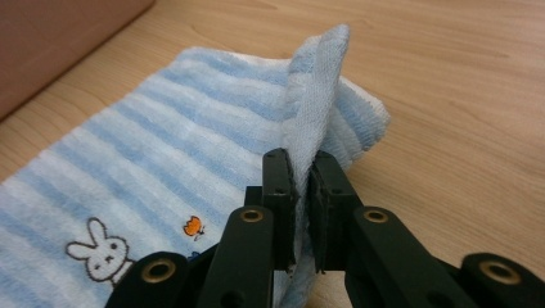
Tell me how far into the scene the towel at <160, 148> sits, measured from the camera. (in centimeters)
Roughly 14.1 cm.
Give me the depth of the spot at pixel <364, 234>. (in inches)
I'd say 2.5 in.
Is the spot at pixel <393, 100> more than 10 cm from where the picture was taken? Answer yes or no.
yes
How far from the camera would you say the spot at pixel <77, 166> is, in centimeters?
Roughly 12.6 cm from the viewpoint.
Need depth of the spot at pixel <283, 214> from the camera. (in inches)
Maybe 3.0 in.
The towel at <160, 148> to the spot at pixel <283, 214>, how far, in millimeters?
The distance is about 90 mm.
